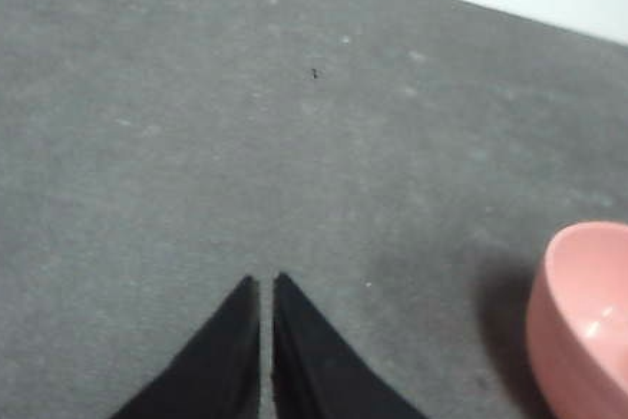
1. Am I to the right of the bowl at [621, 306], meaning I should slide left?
No
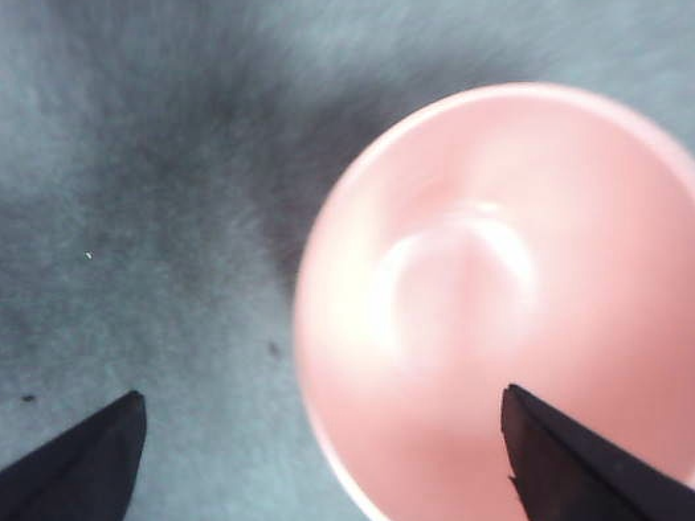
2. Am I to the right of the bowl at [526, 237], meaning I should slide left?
No
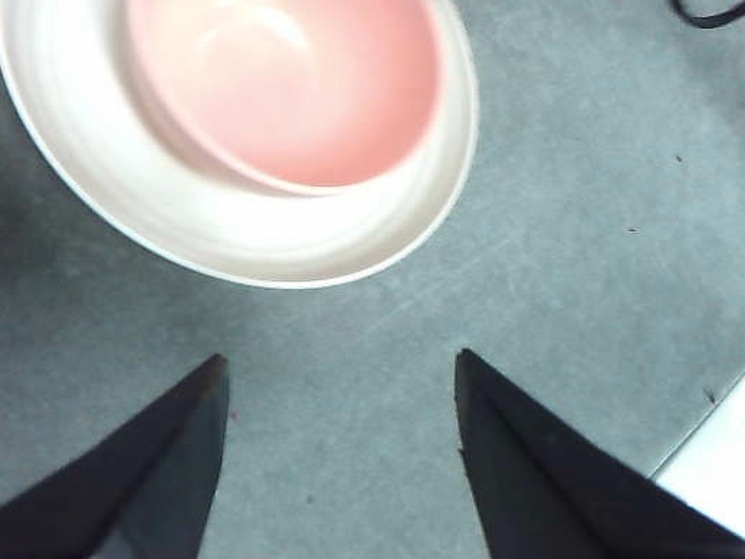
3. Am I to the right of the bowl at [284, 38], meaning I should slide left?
Yes
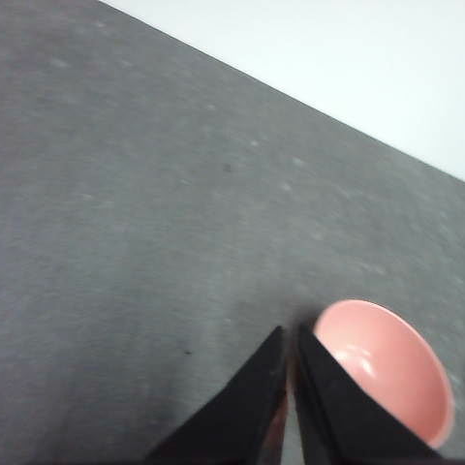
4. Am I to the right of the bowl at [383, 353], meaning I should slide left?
No
